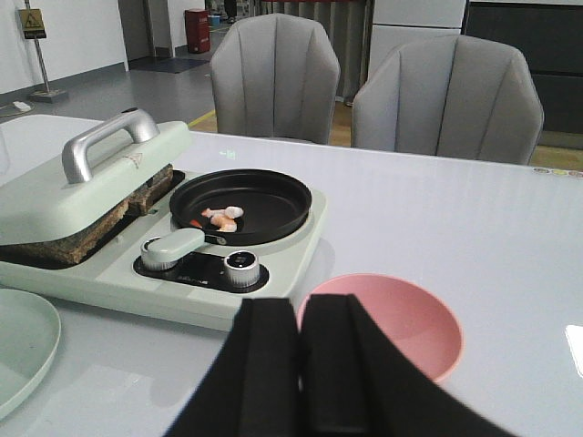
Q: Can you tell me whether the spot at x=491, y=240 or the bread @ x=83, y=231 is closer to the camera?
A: bread @ x=83, y=231
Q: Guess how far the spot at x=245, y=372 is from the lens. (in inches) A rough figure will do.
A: 3
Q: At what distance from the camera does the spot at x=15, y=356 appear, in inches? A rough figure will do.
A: 16
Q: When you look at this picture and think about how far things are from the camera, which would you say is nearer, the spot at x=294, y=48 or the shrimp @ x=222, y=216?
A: shrimp @ x=222, y=216
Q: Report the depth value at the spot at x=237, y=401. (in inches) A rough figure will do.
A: 3
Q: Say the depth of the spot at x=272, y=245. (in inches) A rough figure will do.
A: 18
